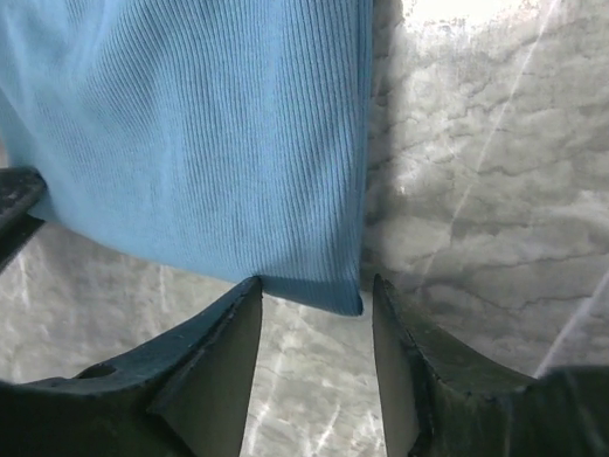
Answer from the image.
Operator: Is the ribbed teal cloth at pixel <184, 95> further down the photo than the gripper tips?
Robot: no
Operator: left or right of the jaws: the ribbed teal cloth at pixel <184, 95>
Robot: left
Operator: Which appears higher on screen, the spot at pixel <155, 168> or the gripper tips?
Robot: the spot at pixel <155, 168>
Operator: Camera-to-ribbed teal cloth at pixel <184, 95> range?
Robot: 14.1 cm
